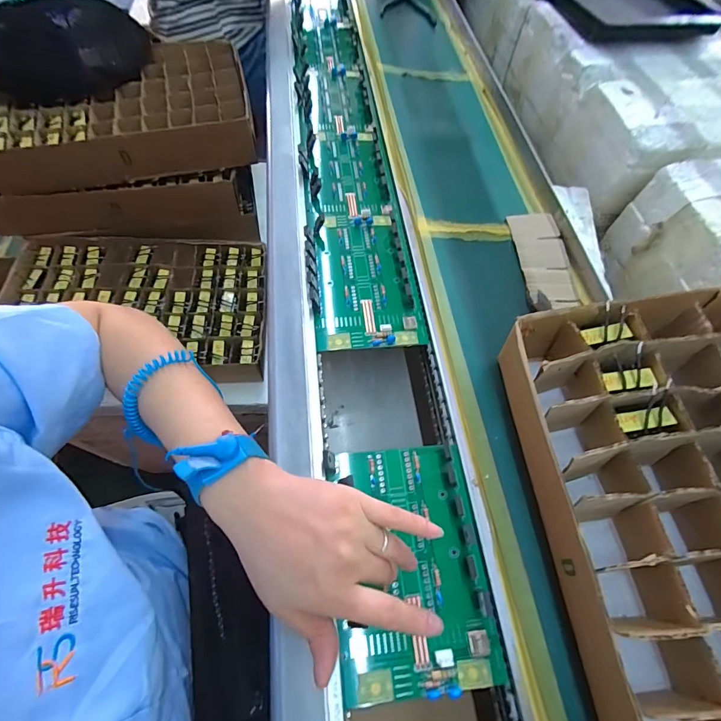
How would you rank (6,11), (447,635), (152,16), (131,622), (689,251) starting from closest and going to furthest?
(131,622)
(447,635)
(689,251)
(6,11)
(152,16)

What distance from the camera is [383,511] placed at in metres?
0.246

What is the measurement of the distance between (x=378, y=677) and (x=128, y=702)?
16.0 cm

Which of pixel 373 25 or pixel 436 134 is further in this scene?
pixel 373 25

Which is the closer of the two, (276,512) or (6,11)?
(276,512)

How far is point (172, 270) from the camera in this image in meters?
0.634

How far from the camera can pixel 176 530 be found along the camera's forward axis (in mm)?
421

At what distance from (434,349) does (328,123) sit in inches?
16.86

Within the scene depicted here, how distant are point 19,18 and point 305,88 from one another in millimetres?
442

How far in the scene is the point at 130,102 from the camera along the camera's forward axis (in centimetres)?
60.7

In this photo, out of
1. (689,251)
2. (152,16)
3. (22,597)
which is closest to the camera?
(22,597)

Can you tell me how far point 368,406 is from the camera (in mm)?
473

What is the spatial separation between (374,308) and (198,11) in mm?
988

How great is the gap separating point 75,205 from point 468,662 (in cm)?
80.4

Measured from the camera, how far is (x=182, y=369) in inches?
11.41

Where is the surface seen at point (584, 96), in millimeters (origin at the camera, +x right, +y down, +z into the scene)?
(350, -412, 592)

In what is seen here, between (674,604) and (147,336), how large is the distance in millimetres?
435

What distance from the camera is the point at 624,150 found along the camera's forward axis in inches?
20.53

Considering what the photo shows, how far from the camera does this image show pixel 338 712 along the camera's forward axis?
24.8 cm

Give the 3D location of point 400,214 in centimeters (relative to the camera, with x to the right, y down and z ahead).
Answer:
(5.4, -19.4, 50.0)

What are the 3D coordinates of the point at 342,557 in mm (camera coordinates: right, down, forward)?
(-11, 119, 221)

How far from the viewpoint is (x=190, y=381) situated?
0.286 m

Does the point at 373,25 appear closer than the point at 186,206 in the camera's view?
No
